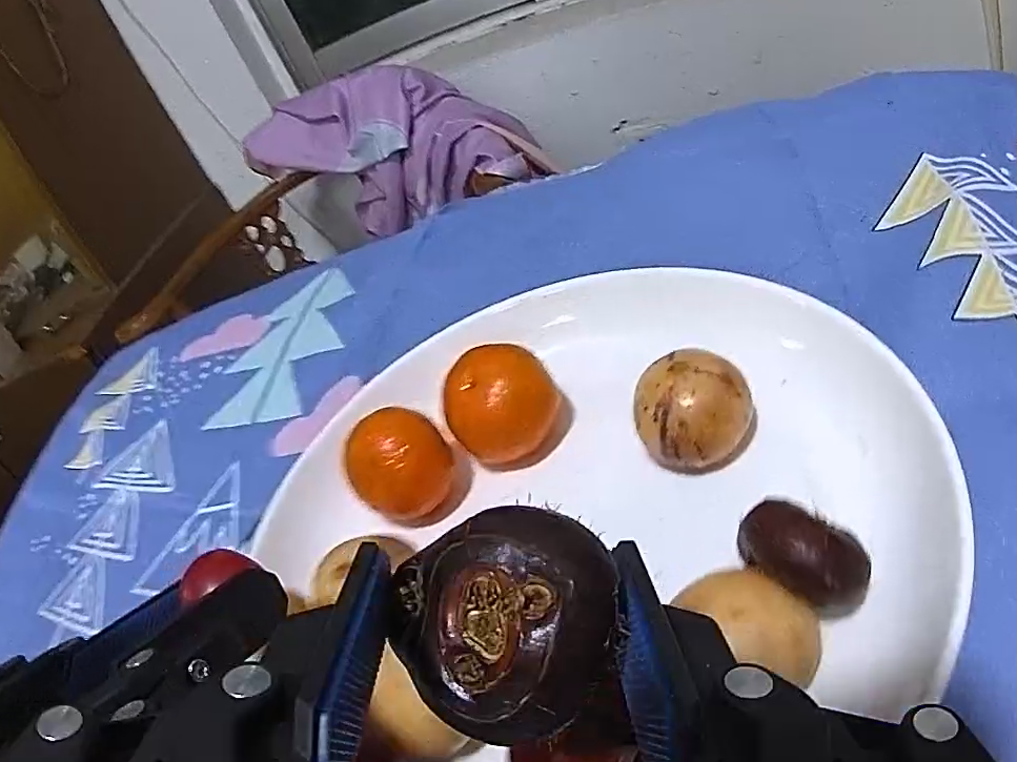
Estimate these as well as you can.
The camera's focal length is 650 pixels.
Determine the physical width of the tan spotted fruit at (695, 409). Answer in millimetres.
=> Measured across, the tan spotted fruit at (695, 409) comes to 43 millimeters.
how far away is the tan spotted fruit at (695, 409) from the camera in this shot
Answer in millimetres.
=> The distance between the lens and the tan spotted fruit at (695, 409) is 213 millimeters.
